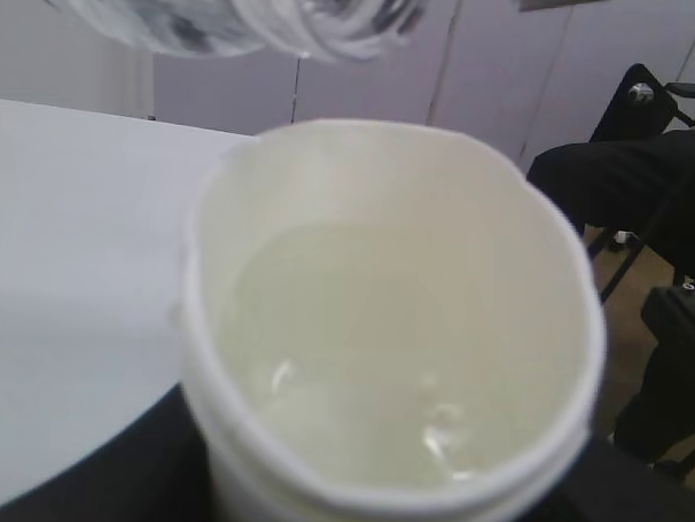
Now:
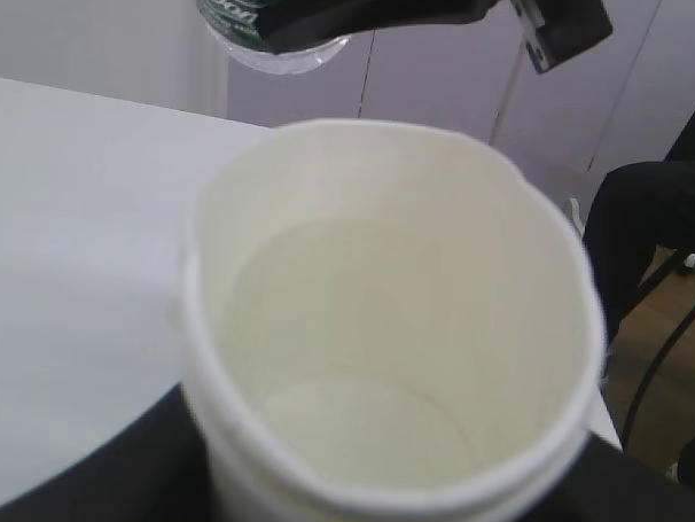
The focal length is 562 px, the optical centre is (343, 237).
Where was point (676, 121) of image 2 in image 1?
[600, 103]
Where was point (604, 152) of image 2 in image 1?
[535, 136]
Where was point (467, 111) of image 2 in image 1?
[402, 101]
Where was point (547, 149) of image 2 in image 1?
[481, 135]
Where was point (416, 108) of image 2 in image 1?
[352, 99]
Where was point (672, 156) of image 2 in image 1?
[596, 137]
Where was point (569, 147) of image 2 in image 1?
[502, 132]
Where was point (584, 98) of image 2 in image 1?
[513, 84]
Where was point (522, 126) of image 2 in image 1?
[456, 114]
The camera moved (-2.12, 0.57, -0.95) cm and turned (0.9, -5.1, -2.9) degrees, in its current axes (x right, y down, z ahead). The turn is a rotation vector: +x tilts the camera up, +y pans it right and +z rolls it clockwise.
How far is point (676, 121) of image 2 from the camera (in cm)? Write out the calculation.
Same point in image 1: (600, 103)
Lens distortion: small
With the camera's turn undone = (600, 103) rotated by (-0.9, 5.1, 2.9) degrees = (669, 121)
Parallax in x = 669 - 676 = -7 px, too small to triangulate
Depth: about 175.4 cm
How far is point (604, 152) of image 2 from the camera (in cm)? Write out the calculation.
Same point in image 1: (535, 136)
Lens distortion: small
With the camera's turn undone = (535, 136) rotated by (-0.9, 5.1, 2.9) degrees = (597, 153)
Parallax in x = 597 - 604 = -7 px, too small to triangulate
Depth: about 179.8 cm
